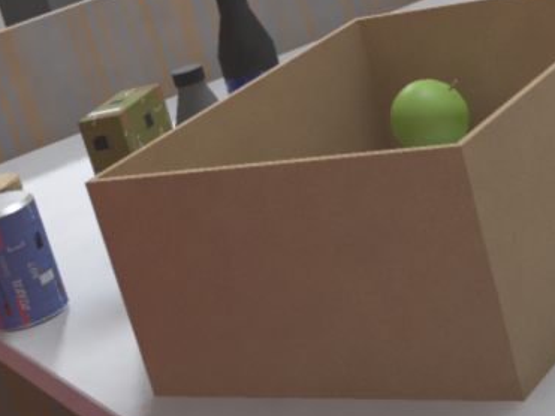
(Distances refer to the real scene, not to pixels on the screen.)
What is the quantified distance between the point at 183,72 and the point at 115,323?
25.1cm

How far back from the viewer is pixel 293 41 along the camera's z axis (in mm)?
2240

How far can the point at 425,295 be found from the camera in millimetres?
965

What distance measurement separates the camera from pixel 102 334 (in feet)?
4.238

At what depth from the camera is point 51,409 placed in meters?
2.136

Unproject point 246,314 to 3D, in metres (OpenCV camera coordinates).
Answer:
(-0.022, 0.073, 1.051)

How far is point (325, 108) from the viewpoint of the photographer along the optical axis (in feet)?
4.365

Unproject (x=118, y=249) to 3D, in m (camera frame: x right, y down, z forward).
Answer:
(-0.113, 0.029, 1.090)

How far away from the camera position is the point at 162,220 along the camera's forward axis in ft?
3.469

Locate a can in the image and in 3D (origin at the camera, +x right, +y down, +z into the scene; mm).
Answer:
(11, 261), at (-233, 46, 1339)

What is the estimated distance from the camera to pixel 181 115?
1.423 metres

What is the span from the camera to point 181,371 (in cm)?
110.5
